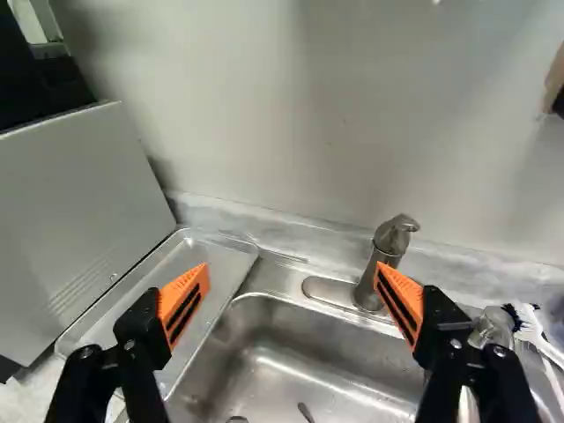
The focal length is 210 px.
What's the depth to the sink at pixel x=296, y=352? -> 0.466 m, roughly.
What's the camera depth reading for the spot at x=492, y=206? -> It's about 0.324 m away.
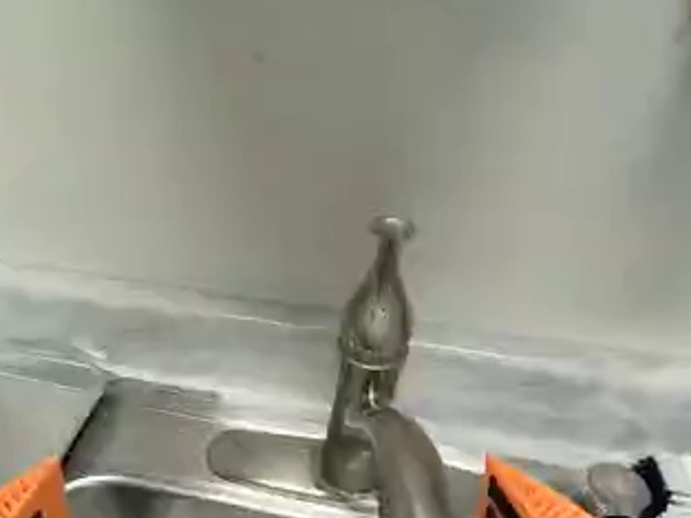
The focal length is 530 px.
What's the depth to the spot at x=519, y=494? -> 0.153 m, roughly.
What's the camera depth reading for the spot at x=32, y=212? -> It's about 0.444 m away.
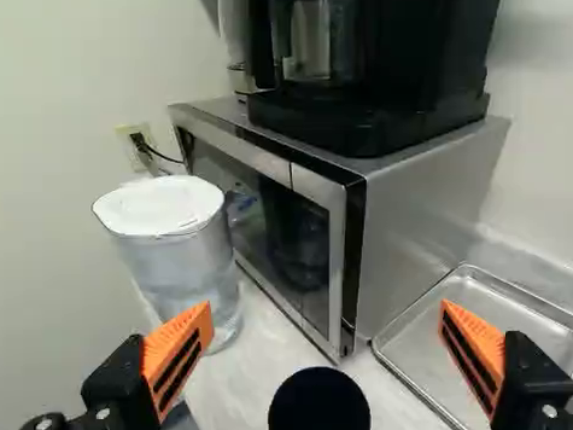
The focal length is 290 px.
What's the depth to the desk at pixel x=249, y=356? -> 0.464 m, roughly.
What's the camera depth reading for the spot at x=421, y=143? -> It's about 0.343 m away.
